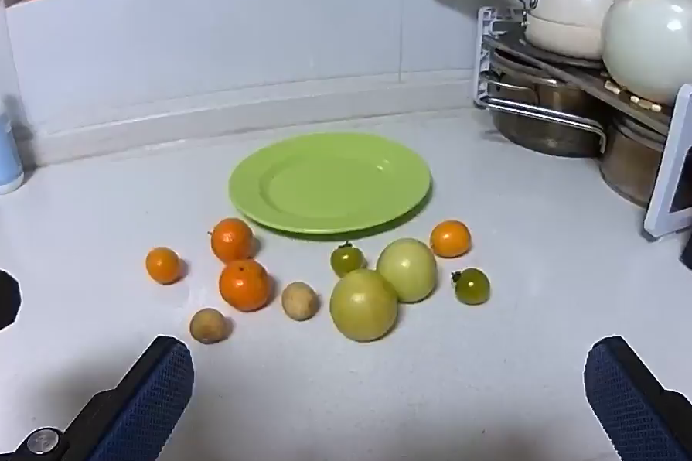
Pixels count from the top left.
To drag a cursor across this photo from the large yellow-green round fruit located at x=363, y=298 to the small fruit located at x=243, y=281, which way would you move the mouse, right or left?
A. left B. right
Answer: A
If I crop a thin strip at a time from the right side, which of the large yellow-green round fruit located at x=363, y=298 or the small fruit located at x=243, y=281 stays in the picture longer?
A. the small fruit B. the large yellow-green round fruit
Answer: A
